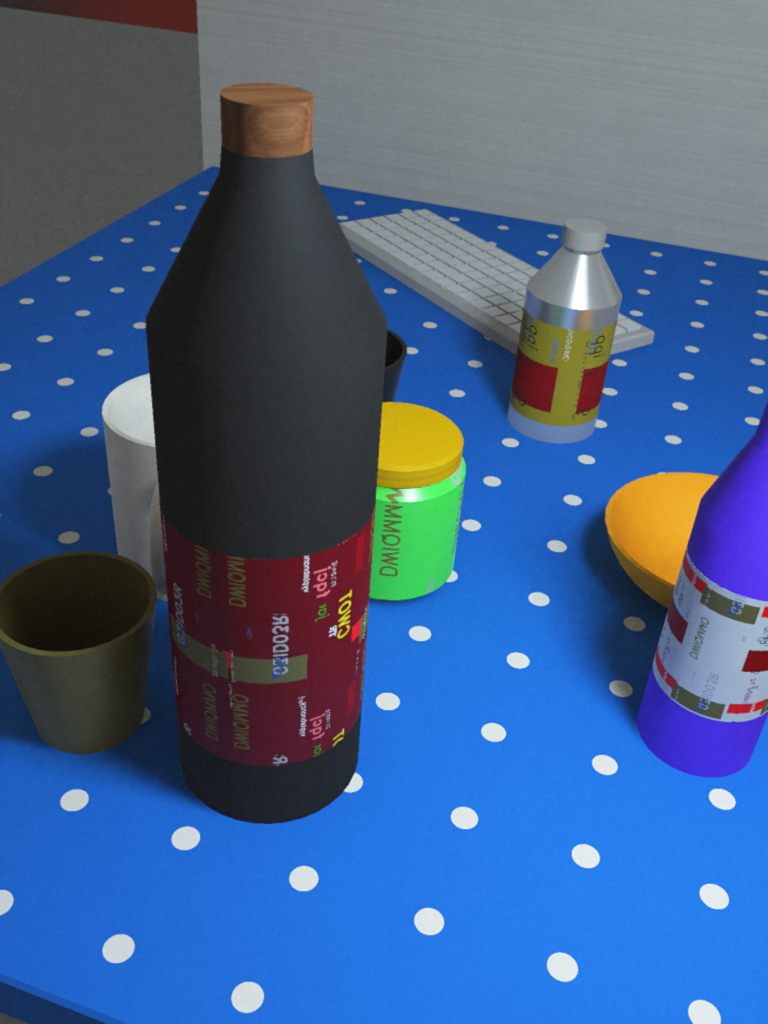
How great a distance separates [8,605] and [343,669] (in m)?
0.170

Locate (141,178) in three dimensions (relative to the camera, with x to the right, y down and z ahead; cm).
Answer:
(-76.8, -105.6, 321.3)

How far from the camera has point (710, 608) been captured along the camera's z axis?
45.8 cm

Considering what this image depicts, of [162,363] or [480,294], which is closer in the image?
[162,363]

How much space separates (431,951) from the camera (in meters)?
0.423

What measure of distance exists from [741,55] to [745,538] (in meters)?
0.783

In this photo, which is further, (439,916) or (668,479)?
(668,479)

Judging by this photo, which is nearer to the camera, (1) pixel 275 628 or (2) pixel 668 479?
(1) pixel 275 628

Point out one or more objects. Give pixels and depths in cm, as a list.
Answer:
- keyboard [461,274]: 98.9 cm
- bottle [267,471]: 35.9 cm

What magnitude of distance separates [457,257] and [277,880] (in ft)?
2.378

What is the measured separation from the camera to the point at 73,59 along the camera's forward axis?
14.767 ft

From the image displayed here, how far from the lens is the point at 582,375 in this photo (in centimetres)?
73.8

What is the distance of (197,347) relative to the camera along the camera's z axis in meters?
0.339

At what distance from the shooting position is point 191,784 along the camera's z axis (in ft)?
1.575

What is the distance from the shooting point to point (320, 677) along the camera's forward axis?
0.426 meters

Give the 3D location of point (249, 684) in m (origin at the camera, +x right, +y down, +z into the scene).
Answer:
(-0.055, 0.071, 0.419)

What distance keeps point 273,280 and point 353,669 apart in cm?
18.4

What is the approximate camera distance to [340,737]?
46.1 cm
